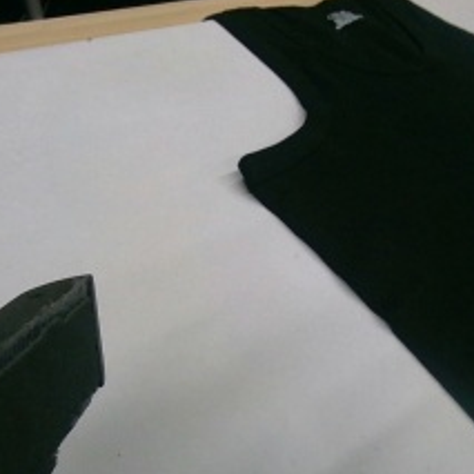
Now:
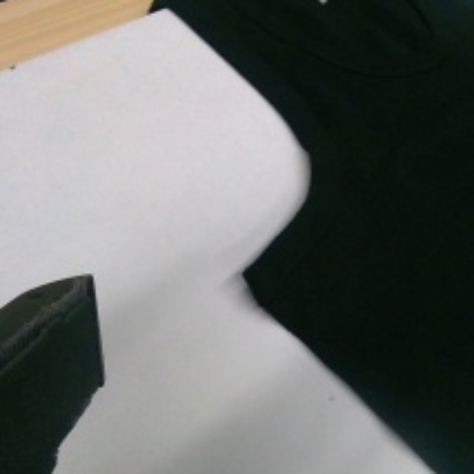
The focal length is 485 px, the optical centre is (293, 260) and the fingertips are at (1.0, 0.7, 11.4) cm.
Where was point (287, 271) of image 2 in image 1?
[273, 173]
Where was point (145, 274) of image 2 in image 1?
[163, 162]
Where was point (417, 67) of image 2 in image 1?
[407, 71]
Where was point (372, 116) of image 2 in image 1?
[363, 94]
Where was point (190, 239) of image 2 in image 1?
[202, 146]
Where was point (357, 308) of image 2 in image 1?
[328, 202]
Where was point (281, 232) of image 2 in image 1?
[272, 146]
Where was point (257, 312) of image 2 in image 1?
[246, 196]
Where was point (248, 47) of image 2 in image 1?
[272, 46]
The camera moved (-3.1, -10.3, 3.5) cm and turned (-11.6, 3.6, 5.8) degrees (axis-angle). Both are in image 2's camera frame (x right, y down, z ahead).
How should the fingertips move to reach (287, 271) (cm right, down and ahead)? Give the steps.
Same point in image 1: (273, 173)
Lens distortion: small
Corrected for the turn = (273, 173) rotated by (11.6, -3.6, -5.8) degrees = (226, 70)
Parallax in y = 70 − 271 = -201 px
Pixels from centre = 70 − 260 = -190 px
Depth = (focal length × move down − pixels from centre × move ahead) ÷ parallax = (485 × (-10.3) − (-190) × 3.5) ÷ (-201) = (-4995.5 − (-665)) ÷ (-201) = -4330.5 ÷ (-201) = 21.5 cm
Right of the camera = (x − centre x) × depth ÷ focal length = (287 − 293) × 21.5 ÷ 485 = -0.3 cm
Down from the camera = (y − centre y) × depth ÷ focal length = (271 − 260) × 21.5 ÷ 485 = 0.5 cm
Offset = (right, down, depth) − fingertips = (-0.3, 0.5, 21.5) − (1.0, 0.7, 11.4) = (-1.3, -0.2, 10.1) cm
Between the fingers? no
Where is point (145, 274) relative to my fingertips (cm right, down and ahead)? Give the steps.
Same point in image 1: (163, 162)
Lens distortion: small
Corrected for the turn = (163, 162) rotated by (11.6, -3.6, -5.8) degrees = (105, 68)
Parallax in y = 68 − 274 = -206 px
Pixels from centre = 68 − 260 = -192 px
Depth = (focal length × move down − pixels from centre × move ahead) ÷ parallax = (485 × (-10.3) − (-192) × 3.5) ÷ (-206) = (-4995.5 − (-672)) ÷ (-206) = -4323.5 ÷ (-206) = 21.0 cm
Right of the camera = (x − centre x) × depth ÷ focal length = (145 − 293) × 21.0 ÷ 485 = -6.4 cm
Down from the camera = (y − centre y) × depth ÷ focal length = (274 − 260) × 21.0 ÷ 485 = 0.6 cm
Offset = (right, down, depth) − fingertips = (-6.4, 0.6, 21.0) − (1.0, 0.7, 11.4) = (-7.4, -0.1, 9.6) cm
Between the fingers? no
